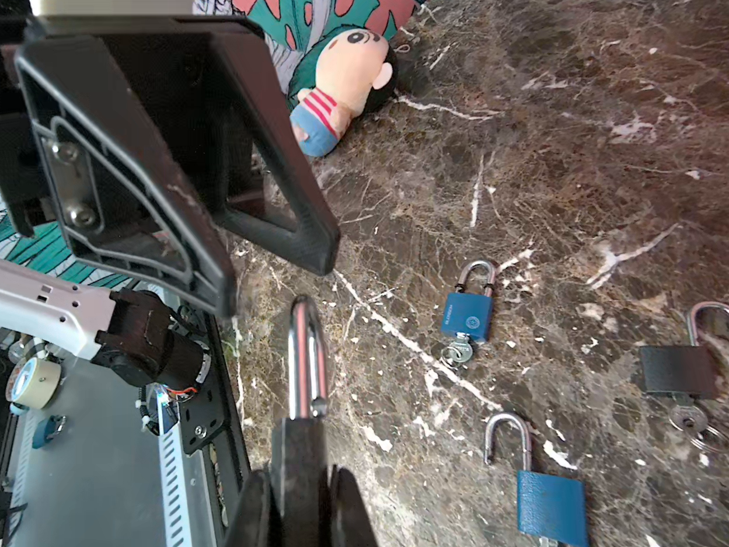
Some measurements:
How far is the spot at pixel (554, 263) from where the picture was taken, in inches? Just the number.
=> 14.1
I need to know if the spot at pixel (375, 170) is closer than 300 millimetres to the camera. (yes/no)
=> No.
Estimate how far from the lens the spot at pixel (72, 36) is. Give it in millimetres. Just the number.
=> 92
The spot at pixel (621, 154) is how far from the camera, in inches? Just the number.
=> 14.8
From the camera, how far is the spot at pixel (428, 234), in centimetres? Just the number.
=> 43.3
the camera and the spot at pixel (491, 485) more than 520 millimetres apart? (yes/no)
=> No.
